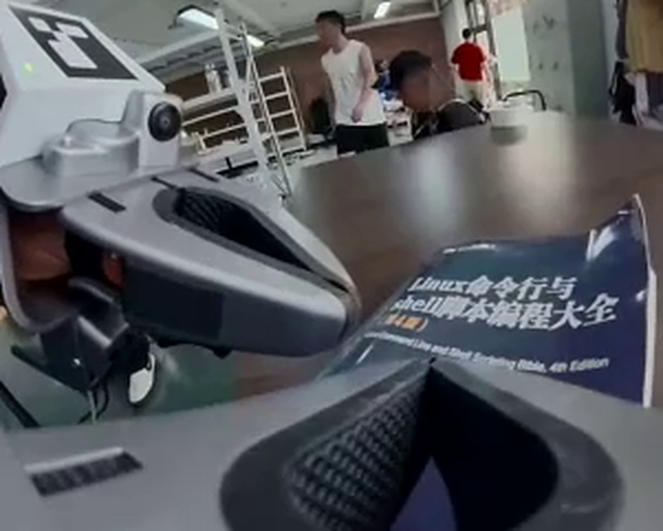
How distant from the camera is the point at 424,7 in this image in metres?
4.673

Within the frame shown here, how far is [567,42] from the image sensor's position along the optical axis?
2119 mm

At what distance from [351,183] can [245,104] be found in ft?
6.653

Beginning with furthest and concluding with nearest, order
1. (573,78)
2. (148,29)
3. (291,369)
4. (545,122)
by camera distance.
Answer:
(148,29)
(573,78)
(545,122)
(291,369)

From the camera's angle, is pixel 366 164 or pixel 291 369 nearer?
pixel 291 369

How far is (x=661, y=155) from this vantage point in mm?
352

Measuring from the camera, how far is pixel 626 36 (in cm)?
140.4

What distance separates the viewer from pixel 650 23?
48.14 inches

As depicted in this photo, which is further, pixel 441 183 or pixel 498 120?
pixel 498 120

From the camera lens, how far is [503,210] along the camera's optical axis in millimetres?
384

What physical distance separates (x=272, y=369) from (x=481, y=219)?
0.967ft

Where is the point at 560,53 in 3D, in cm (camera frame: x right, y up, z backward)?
(214.6, 204.8, -229.1)

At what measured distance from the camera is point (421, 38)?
4985mm

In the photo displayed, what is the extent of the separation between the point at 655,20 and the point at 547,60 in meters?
1.420

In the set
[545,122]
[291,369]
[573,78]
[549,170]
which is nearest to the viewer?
[291,369]

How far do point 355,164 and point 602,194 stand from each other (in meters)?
0.583

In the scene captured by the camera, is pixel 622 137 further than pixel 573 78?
No

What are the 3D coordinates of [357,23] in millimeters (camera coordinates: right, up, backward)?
(250, 4262, -5009)

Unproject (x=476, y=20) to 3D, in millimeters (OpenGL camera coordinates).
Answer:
(2320, 4240, -4401)

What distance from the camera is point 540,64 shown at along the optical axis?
2.704 m

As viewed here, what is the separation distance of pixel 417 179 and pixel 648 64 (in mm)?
2500

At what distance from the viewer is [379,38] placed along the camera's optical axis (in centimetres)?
509.0

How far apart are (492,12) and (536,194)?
20.571 feet
